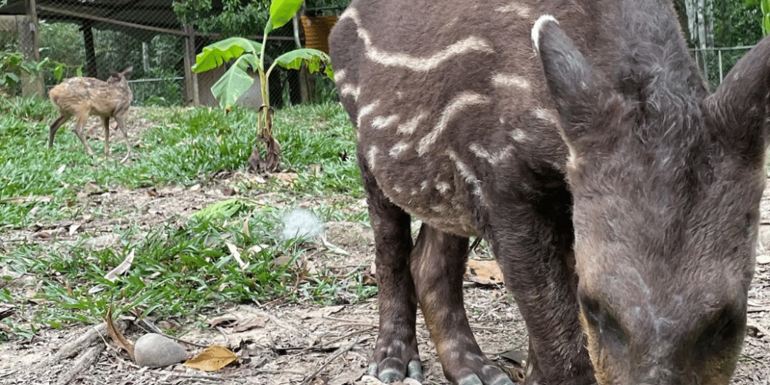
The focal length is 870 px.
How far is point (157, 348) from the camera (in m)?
3.379
